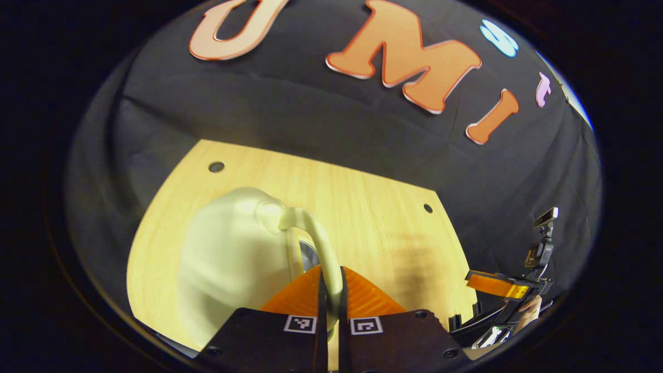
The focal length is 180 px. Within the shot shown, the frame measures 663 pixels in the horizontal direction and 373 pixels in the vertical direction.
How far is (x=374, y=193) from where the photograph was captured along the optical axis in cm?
71.0

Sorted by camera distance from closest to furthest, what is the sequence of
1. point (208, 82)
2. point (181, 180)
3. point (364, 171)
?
1. point (208, 82)
2. point (181, 180)
3. point (364, 171)

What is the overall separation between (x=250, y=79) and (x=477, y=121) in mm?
763

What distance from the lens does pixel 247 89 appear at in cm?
40.1

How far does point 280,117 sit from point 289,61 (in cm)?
20.4

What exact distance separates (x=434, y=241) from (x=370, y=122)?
1.921ft

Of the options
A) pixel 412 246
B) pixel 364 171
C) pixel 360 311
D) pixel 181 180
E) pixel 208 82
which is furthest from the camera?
pixel 364 171

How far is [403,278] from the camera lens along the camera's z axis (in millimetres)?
465

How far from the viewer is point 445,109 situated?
44.8 centimetres

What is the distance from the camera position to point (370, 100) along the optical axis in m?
0.463

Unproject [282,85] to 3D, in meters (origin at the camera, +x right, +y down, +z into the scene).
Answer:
(-0.137, -0.320, 0.410)

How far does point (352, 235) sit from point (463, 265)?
0.588 metres

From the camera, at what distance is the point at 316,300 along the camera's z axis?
0.085 m

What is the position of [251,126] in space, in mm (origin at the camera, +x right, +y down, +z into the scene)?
(-263, -226, 520)

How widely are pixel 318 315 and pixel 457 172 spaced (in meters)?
0.826

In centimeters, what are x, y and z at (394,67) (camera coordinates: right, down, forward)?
(16.7, -36.7, 35.9)

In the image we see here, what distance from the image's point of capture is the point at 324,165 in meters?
0.733

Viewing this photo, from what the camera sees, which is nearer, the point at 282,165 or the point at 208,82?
the point at 208,82

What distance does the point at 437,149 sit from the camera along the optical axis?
599 mm

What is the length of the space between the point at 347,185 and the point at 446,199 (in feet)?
1.778

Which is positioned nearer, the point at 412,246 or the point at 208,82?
the point at 208,82

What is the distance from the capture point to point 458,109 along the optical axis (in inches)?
17.30

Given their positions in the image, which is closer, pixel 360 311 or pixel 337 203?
pixel 360 311
